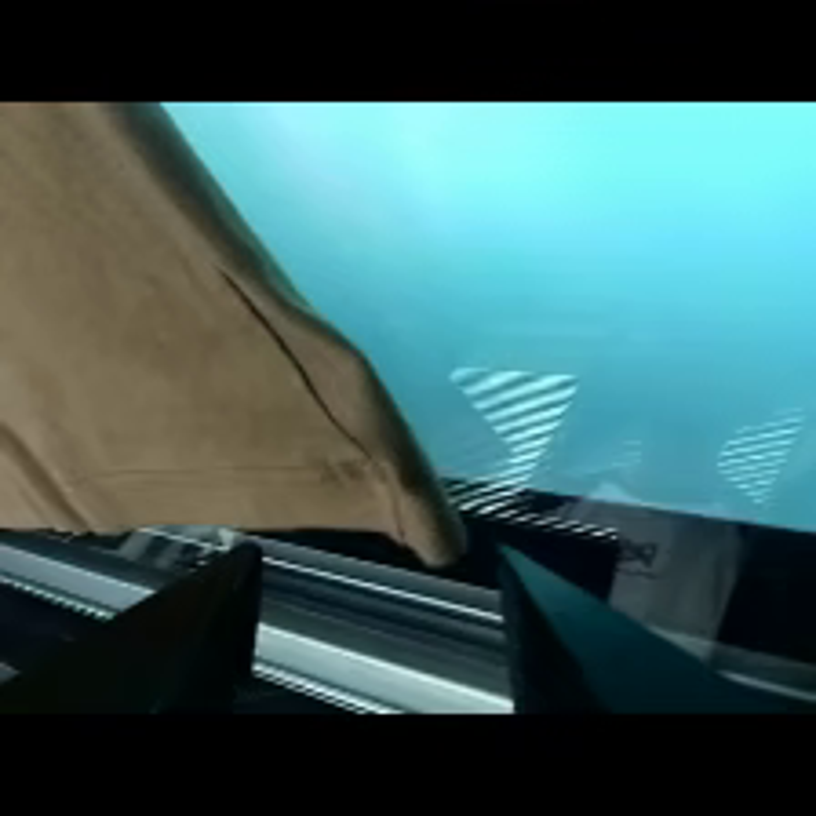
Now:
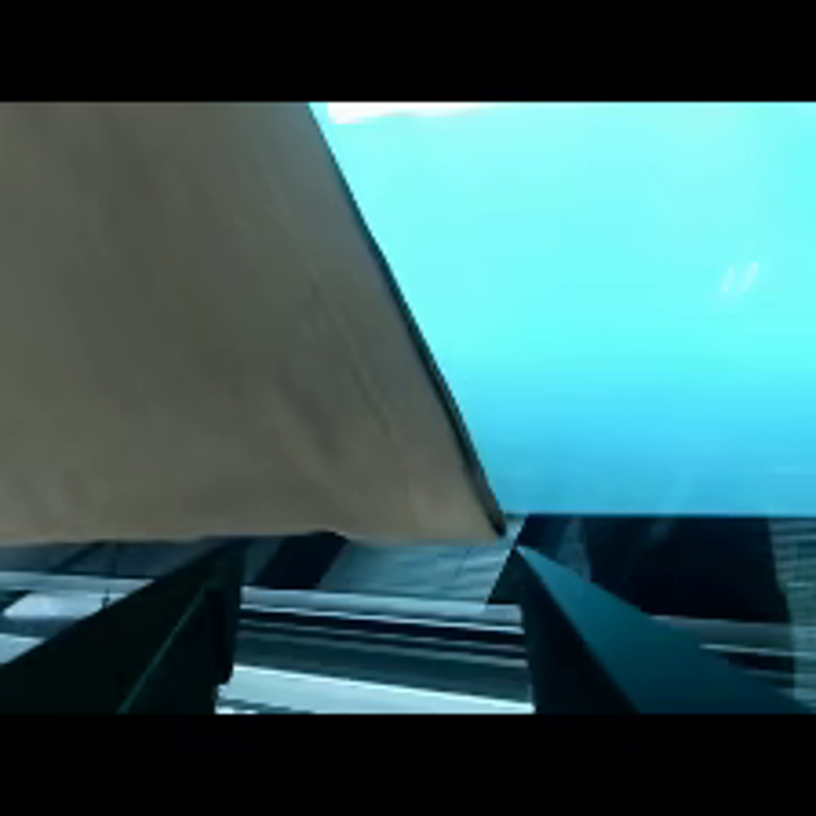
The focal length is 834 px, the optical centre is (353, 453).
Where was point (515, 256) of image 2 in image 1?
out of view
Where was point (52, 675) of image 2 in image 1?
on the gripper
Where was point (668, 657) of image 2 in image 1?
on the gripper
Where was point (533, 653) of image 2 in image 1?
on the gripper
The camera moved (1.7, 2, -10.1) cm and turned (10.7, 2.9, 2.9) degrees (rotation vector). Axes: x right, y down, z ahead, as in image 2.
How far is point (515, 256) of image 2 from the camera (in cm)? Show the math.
Match in image 1: out of view, so can't triangulate
Depth by eye ≈ 21.5 cm
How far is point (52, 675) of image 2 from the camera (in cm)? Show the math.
Match in image 1: it moves with the camera, so can't triangulate
Depth by eye ≈ 10.6 cm
